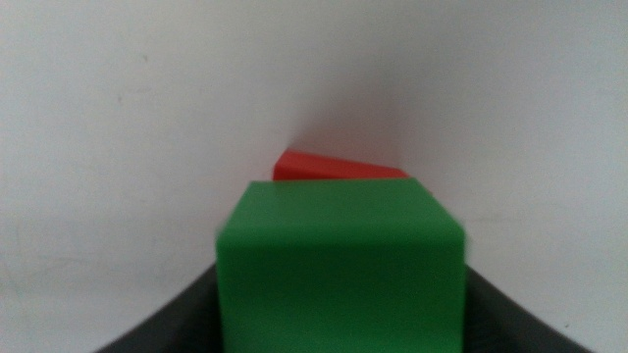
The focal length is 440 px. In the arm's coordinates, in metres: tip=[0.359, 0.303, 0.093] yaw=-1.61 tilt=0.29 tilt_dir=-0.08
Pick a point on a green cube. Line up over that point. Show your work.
Green cube: at (338, 265)
Where the gripper would land: (334, 298)
Gap right in the image ≈ -0.001 m
Gap up in the image ≈ 0.018 m
Image right, in the arm's axes = (cos(yaw), sin(yaw)) = (cos(-1.61), sin(-1.61)) = (-0.039, -0.999)
Image up, in the arm's axes = (-sin(yaw), cos(yaw)) = (0.999, -0.039)
Move = gap right × image right + gap up × image up = -0.001 × (-0.039, -0.999) + 0.018 × (0.999, -0.039) = (0.018, 0.000) m
New position = tip + move = (0.359, 0.303) + (0.018, 0.000) = (0.377, 0.303) m
Length of the move = √(0.018² + 0.000²) = 0.018 m
Lined up before moving (within 0.02 m)? 0.018 < 0.02, so yes
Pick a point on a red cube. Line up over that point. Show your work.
Red cube: at (334, 168)
Where the gripper would land: (334, 298)
Gap right in the image ≈ 0.003 m
Gap up in the image ≈ 0.033 m
Image right, in the arm's axes = (cos(yaw), sin(yaw)) = (cos(-1.61), sin(-1.61)) = (-0.039, -0.999)
Image up, in the arm's axes = (-sin(yaw), cos(yaw)) = (0.999, -0.039)
Move = gap right × image right + gap up × image up = 0.003 × (-0.039, -0.999) + 0.033 × (0.999, -0.039) = (0.033, -0.004) m
New position = tip + move = (0.359, 0.303) + (0.033, -0.004) = (0.392, 0.299) m
Length of the move = √(0.033² + (-0.004)²) = 0.033 m
Lined up before moving (within 0.02 m)? 0.033 ≥ 0.02, so no
